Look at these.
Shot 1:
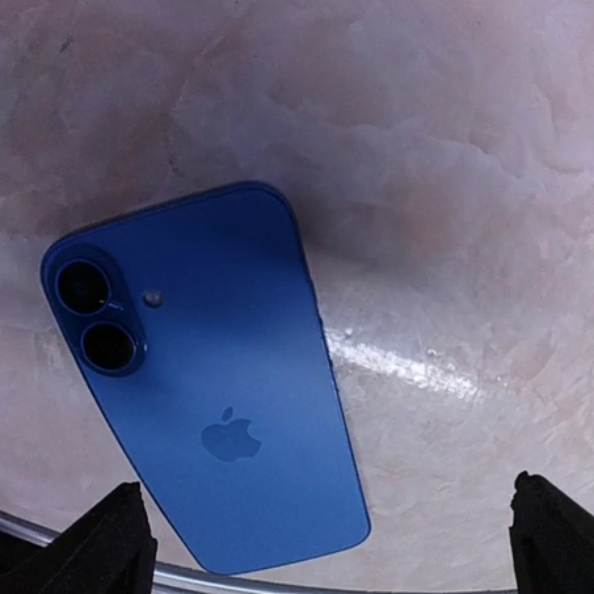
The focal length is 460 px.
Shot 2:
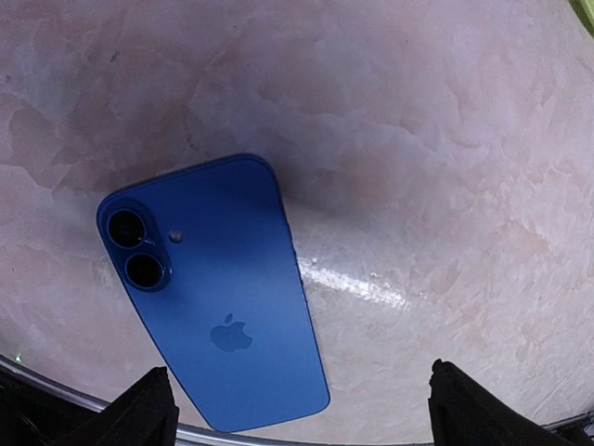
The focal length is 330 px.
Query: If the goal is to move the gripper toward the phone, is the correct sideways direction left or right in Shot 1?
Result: left
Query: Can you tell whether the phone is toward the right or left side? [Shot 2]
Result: left
